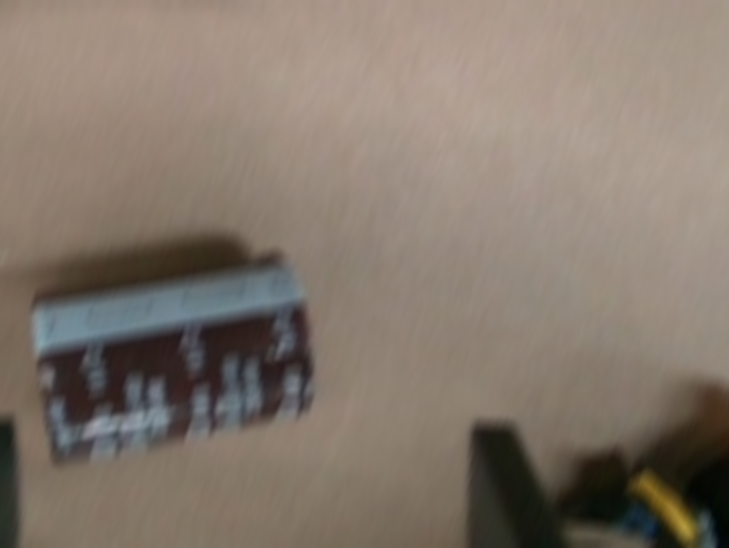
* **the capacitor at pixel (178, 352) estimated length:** 4.5 centimeters.
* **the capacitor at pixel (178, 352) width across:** 2.5 centimeters.
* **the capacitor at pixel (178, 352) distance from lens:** 15.5 centimeters.
